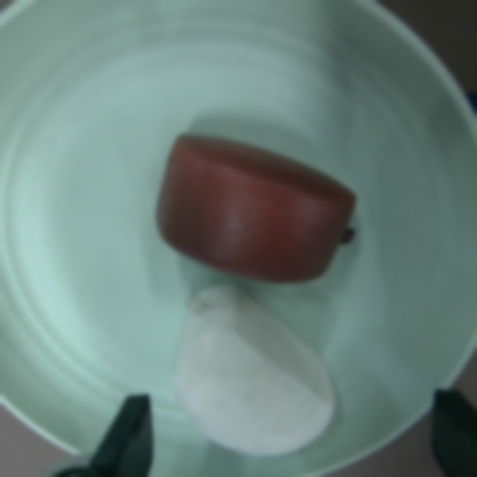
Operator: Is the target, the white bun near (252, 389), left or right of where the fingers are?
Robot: Left.
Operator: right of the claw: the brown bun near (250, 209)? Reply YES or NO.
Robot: NO.
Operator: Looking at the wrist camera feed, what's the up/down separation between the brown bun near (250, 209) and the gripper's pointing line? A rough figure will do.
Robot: 7 cm up.
